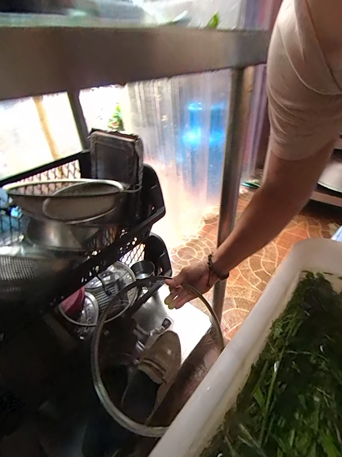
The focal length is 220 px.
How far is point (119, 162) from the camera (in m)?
0.600
